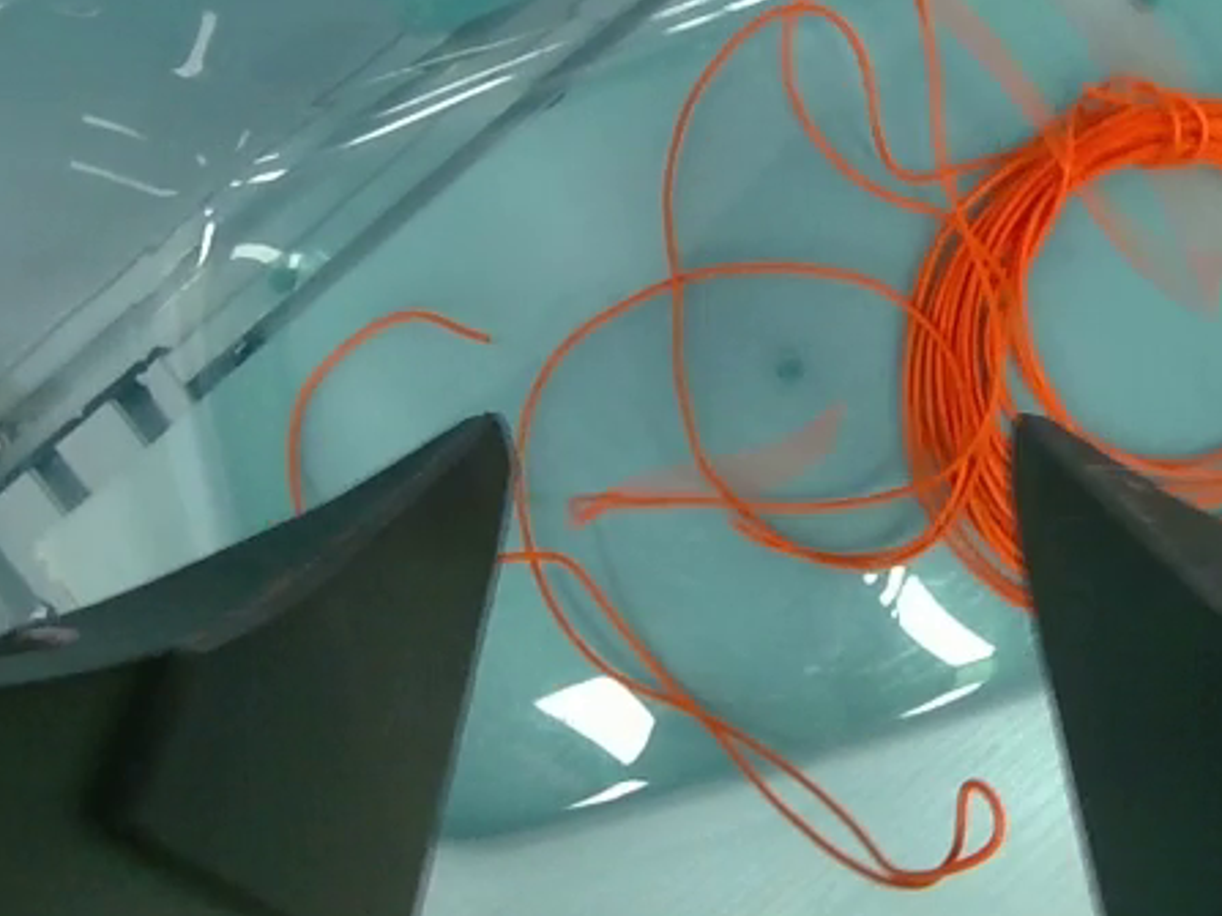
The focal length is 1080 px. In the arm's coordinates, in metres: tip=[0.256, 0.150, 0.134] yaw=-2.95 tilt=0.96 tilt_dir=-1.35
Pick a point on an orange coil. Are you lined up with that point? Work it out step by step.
Orange coil: at (1171, 329)
Spot straight below the gripper: (779, 421)
Offset right in the picture: about 0.099 m
Offset up in the picture: about 0.023 m
Picture right, in the arm's axes = (cos(yaw), sin(yaw)) = (cos(-2.95), sin(-2.95)) = (-0.982, -0.190)
Picture up, in the arm's axes = (-sin(yaw), cos(yaw)) = (0.190, -0.982)
Move = offset right * picture right + offset up * picture up = 0.099 * (-0.982, -0.190) + 0.023 * (0.190, -0.982) = (-0.093, -0.041) m
Goal = tip + move = (0.256, 0.150) + (-0.093, -0.041) = (0.163, 0.109) m
Distance to move = sqrt((-0.093)^2 + (-0.041)^2) = 0.102 m
Lined up (within 0.02 m)? 0.102 >= 0.02, so no
